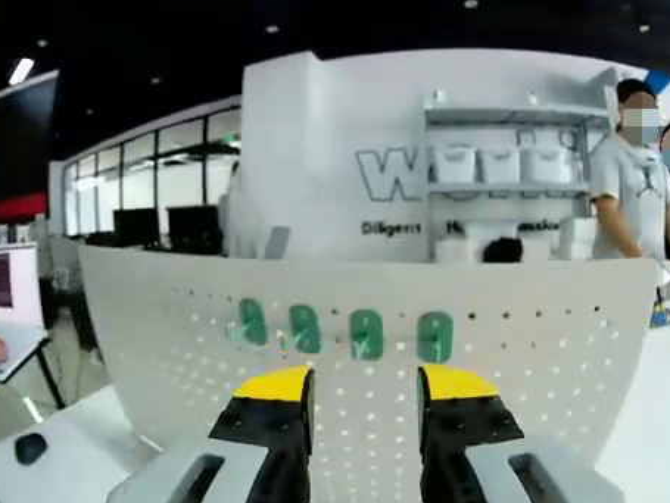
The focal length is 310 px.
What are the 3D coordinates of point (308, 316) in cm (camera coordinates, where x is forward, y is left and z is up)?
(25.2, 2.2, -5.4)

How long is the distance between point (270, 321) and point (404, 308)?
117 mm

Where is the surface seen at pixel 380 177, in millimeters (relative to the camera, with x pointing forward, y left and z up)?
(2660, -396, 650)

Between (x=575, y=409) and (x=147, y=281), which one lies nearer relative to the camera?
(x=575, y=409)

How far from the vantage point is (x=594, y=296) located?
0.175 metres

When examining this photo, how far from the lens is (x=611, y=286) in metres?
0.168

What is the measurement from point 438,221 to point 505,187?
0.780m

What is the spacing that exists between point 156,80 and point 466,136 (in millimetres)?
3282

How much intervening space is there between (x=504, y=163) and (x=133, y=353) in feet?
6.956

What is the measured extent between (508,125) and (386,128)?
108.0 centimetres

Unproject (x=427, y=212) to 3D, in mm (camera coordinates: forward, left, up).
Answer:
(2223, -683, 284)

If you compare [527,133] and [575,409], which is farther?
[527,133]

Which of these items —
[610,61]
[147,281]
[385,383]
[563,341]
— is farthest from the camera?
[610,61]

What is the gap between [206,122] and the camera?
11.885ft

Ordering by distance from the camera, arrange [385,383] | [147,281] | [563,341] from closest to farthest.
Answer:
1. [563,341]
2. [385,383]
3. [147,281]

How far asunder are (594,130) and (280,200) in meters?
2.902

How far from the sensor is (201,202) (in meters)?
3.817

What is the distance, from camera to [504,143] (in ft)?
7.267

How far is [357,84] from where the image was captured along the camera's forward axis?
2.571m

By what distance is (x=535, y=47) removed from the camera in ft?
6.291

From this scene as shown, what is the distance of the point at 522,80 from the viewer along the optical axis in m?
2.067

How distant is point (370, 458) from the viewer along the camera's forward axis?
0.262 meters
